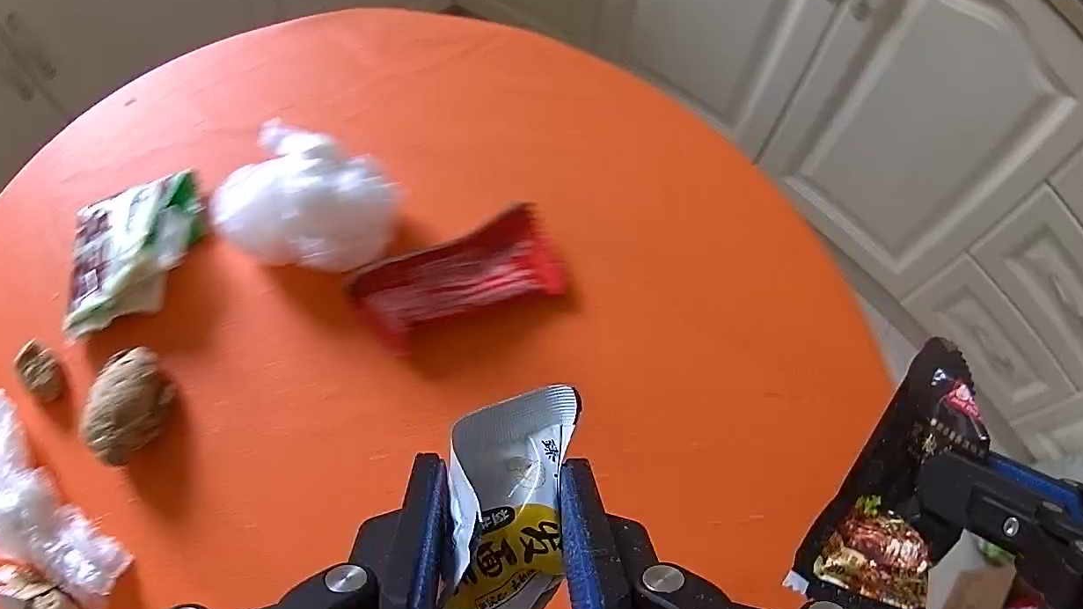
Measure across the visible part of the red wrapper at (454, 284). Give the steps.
Real size ≈ 6.8 cm
Opposite edges: (372, 318), (551, 244)
Apparent size = √((551 - 372)² + (318 - 244)²) = 194 px
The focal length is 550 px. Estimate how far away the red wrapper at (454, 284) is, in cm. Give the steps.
Depth = focal length · real size / apparent size = 550 · 6.8 / 194 = 19.3 cm
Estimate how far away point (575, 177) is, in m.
0.212
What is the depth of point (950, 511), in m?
0.110
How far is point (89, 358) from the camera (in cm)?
18.9
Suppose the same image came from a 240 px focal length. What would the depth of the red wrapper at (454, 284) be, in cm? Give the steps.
Depth = focal length · real size / apparent size = 240 · 6.8 / 194 = 8.4 cm
